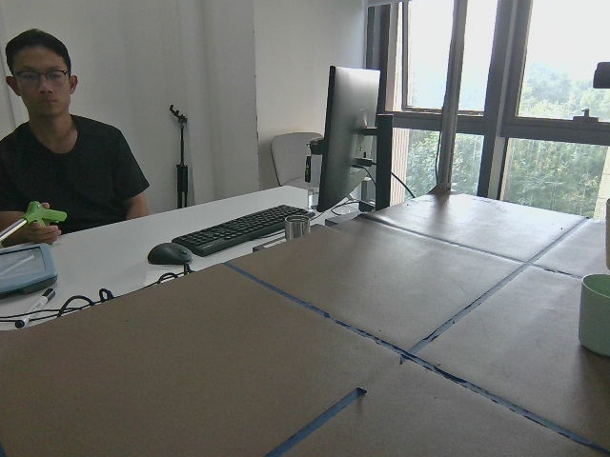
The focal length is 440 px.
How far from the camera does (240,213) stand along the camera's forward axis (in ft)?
4.622

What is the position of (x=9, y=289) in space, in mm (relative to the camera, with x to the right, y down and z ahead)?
(-589, 117, 877)

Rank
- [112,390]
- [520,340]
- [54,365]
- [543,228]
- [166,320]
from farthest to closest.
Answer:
[543,228], [166,320], [520,340], [54,365], [112,390]

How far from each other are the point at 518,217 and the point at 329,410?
0.834 meters

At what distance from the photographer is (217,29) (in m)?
2.330

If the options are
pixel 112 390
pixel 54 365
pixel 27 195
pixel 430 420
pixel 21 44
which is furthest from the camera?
pixel 27 195

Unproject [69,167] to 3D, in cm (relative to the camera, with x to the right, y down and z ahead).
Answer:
(-76.5, -20.8, 143.3)

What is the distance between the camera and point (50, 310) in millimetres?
743

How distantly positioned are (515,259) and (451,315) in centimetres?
28.3

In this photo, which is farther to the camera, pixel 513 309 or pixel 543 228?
pixel 543 228

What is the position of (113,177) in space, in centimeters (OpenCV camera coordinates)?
(-65.8, -18.4, 152.4)

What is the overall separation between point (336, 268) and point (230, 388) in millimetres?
360

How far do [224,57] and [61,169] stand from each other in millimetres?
1231

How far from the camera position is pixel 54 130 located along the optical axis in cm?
139.8

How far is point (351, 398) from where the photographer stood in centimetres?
47.7

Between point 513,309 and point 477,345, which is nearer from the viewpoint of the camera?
point 477,345

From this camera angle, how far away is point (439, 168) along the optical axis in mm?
1297

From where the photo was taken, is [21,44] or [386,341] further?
[21,44]

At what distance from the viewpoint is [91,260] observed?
1061 mm

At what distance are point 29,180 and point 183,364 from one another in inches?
45.22

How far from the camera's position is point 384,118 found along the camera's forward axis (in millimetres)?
1143

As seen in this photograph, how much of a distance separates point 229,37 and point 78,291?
1787 millimetres

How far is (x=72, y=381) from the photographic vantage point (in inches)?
19.93
